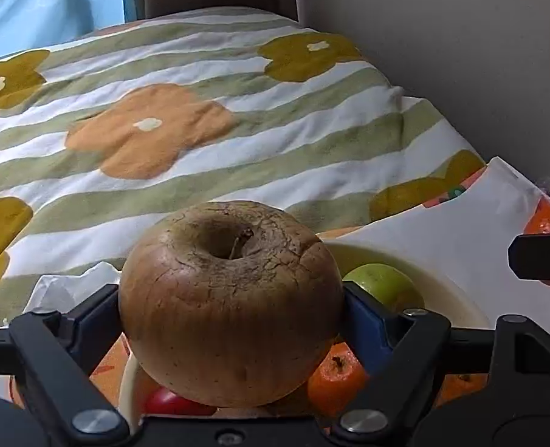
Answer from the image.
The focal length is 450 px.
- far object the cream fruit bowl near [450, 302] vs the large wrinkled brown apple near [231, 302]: The cream fruit bowl
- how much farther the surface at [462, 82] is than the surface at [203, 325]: 77 cm
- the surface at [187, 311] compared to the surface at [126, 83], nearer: The surface at [187, 311]
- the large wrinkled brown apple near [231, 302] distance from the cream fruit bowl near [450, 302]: 18 cm
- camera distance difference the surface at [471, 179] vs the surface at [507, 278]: 7 cm
